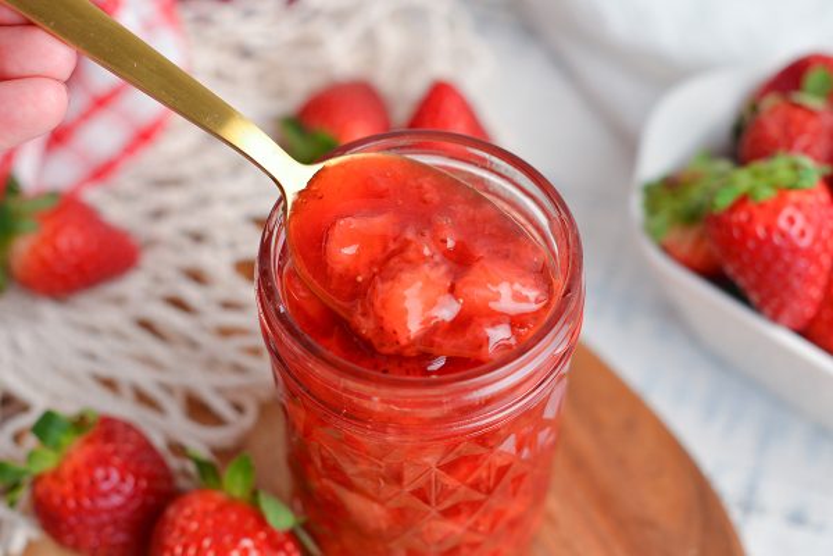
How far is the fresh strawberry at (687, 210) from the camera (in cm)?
46.8
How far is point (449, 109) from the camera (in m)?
0.472
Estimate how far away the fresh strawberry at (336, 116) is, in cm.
48.9
